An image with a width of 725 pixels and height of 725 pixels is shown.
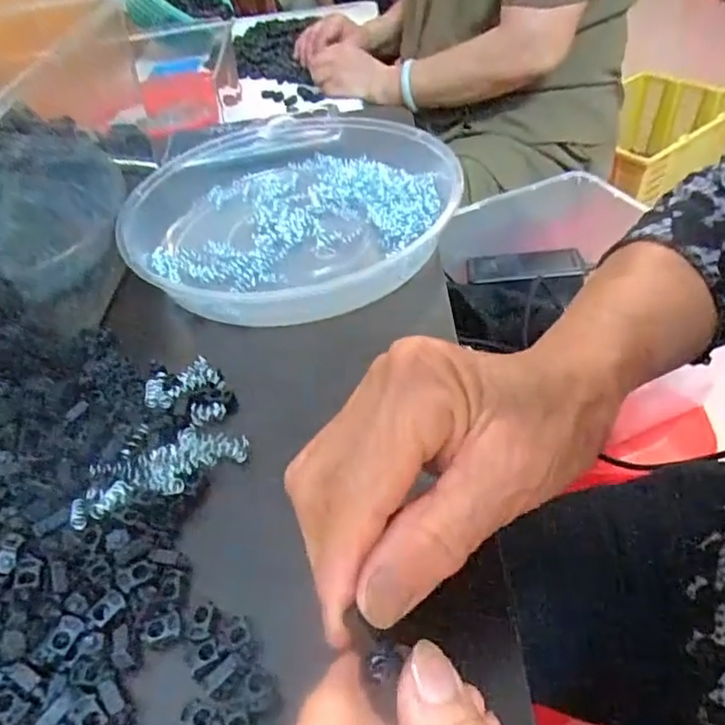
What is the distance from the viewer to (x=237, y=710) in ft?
0.669

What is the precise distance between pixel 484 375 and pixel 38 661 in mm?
196

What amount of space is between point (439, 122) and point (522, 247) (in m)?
0.266

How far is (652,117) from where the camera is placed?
1.729 metres

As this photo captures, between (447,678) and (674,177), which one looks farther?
(674,177)

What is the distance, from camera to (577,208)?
0.718 meters

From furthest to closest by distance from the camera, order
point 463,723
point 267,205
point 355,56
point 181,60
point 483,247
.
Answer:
point 181,60 > point 355,56 > point 483,247 > point 267,205 > point 463,723

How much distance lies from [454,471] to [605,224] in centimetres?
65.6

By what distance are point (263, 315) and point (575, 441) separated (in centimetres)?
23.2

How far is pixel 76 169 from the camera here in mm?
387

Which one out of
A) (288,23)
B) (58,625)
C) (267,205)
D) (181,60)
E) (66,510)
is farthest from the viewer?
(288,23)

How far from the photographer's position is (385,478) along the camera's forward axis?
167 millimetres

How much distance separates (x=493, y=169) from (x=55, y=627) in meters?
0.802

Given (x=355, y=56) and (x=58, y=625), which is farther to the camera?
(x=355, y=56)

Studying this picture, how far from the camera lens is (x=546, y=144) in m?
0.826

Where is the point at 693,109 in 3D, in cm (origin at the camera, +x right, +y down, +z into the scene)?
(98.3, -75.3, 173.7)

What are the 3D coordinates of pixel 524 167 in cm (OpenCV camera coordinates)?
(23.8, -28.7, 85.9)

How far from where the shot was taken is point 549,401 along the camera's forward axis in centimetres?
18.0

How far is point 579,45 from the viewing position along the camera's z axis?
79.9 centimetres

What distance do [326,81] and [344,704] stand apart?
910 mm

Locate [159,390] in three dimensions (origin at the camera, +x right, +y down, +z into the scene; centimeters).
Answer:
(-11.0, 1.5, 31.7)

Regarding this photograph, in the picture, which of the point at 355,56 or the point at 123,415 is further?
the point at 355,56

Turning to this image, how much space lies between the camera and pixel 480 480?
0.168 meters
